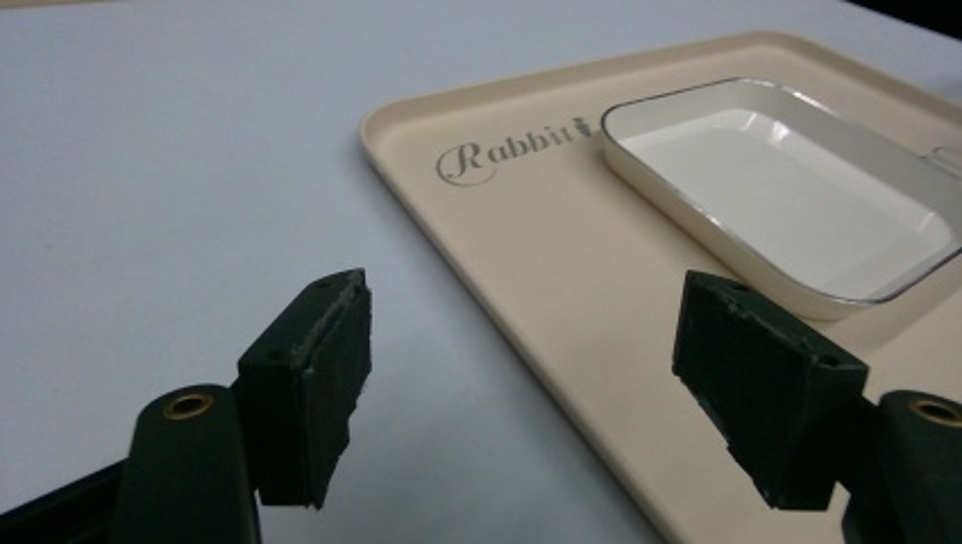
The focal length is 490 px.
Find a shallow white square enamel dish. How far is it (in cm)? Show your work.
Pixel: (815, 207)
Opposite edges: (613, 107), (931, 271)
Apparent span = sqrt((931 - 613)**2 + (271 - 107)**2) = 358 px
Actual span ~ 17.0 cm
Depth = focal length * actual span / apparent span = 490 * 17.0 / 358 = 23.3 cm
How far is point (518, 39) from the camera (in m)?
0.380
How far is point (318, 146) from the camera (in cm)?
26.1
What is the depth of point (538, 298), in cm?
19.7
